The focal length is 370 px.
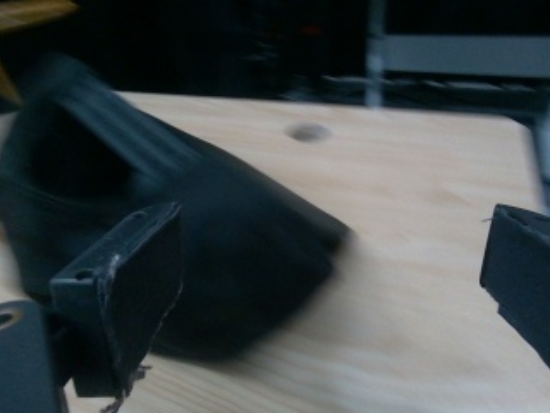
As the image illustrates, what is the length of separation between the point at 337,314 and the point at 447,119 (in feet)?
1.092

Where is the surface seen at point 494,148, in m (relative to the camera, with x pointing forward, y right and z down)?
(0.402, 0.244, -0.064)

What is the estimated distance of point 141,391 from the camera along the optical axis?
0.234 meters

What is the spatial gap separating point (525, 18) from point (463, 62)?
40.4 cm

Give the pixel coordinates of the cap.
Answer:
(232, 245)

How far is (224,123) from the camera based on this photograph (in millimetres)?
536

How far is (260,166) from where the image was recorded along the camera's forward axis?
0.431 meters

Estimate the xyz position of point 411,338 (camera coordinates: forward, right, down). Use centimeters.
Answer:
(23.8, 8.9, 8.5)

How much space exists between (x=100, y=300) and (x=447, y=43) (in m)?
1.749

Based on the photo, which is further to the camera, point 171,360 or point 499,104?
point 499,104

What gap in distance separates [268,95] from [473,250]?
187.1cm

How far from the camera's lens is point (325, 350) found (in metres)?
0.239

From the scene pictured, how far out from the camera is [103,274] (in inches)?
2.50

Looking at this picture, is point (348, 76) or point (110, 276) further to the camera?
point (348, 76)

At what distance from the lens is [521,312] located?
3.10 inches

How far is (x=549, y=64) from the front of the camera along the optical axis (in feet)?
4.579

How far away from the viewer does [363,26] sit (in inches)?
71.59

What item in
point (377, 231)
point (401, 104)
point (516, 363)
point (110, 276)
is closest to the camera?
point (110, 276)
